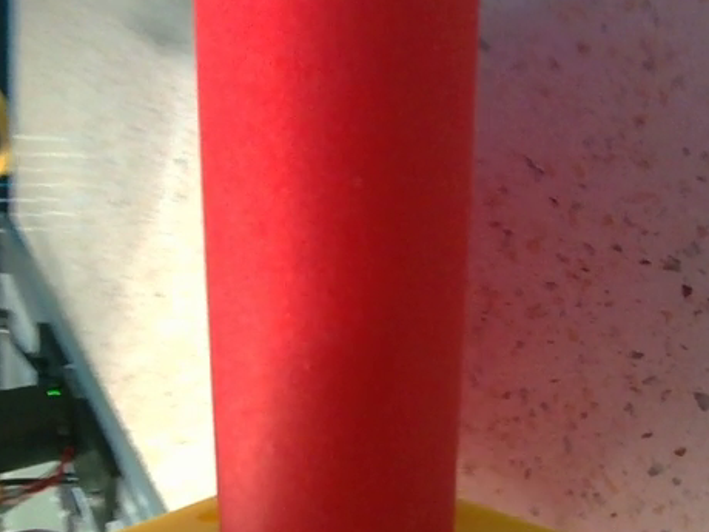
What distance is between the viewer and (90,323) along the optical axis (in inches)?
16.92

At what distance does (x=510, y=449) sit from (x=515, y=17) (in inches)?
4.08

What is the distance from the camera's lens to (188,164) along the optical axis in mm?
281

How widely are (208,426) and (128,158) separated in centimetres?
16.1

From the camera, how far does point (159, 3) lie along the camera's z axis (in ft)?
0.958

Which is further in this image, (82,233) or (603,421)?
(82,233)

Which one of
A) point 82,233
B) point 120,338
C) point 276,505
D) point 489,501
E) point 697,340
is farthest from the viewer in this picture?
point 82,233

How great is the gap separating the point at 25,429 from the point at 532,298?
0.414 meters

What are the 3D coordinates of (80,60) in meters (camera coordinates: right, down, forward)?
(-0.184, -0.138, 0.399)

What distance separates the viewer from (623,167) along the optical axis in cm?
12.6

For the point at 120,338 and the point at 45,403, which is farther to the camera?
the point at 45,403

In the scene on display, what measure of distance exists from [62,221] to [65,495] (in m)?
0.231

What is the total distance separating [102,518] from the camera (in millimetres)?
418

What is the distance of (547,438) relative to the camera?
143mm

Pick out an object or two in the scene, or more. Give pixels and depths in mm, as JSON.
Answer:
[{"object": "paper", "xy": [336, 250], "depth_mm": 39}]

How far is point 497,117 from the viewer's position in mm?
149

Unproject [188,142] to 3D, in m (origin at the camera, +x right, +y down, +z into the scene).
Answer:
(-0.077, -0.057, 0.279)

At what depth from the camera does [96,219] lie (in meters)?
0.399
